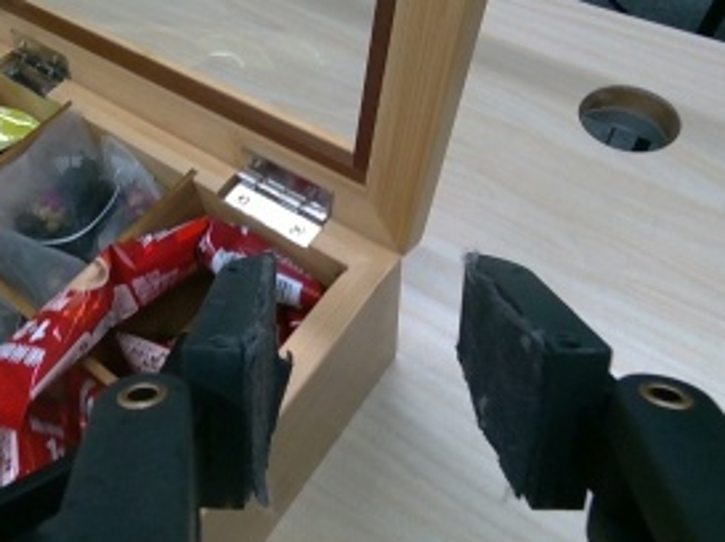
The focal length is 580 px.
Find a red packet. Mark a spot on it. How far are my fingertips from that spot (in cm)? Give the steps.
Where the fingertips would meet: at (365, 293), depth ≈ 11.2 cm
Red packet: at (147, 264), depth ≈ 18.4 cm
Ahead = object depth − fingertip depth = 18.4 − 11.2 = 7.2 cm
Right of the fingertips ≈ -6.4 cm
Down from the fingertips ≈ -0.5 cm
Distance = √(ahead² + right² + down²) = √(7.2² + (-6.4)² + (-0.5)²) = 9.6 cm
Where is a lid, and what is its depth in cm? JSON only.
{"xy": [304, 38], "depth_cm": 36.0}
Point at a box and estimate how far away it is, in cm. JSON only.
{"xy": [112, 41], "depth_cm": 22.1}
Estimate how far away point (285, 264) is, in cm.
18.6
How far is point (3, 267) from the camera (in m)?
0.197
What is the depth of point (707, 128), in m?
0.293
